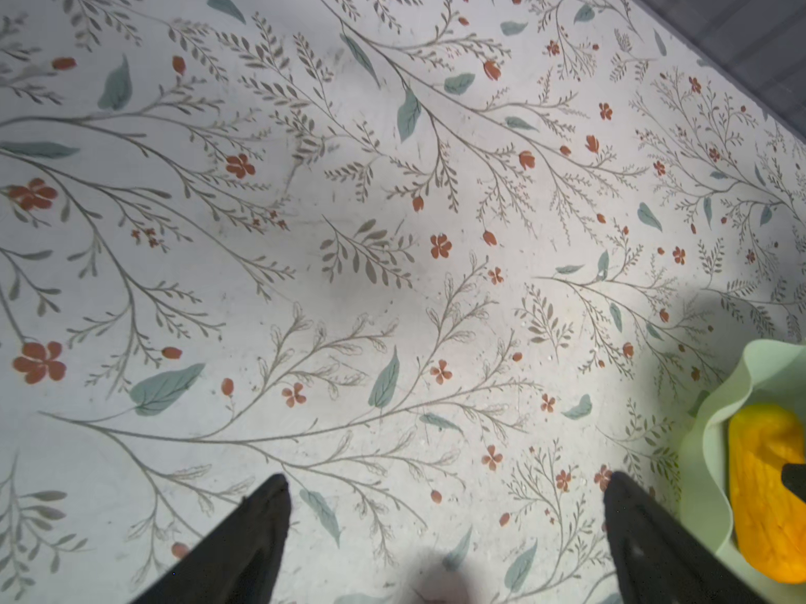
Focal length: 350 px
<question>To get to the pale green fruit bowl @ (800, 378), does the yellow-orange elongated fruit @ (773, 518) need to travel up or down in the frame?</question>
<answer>up</answer>
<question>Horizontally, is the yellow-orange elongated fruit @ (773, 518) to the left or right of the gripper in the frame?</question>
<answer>right</answer>
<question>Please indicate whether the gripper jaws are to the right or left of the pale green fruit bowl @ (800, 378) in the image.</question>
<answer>left</answer>
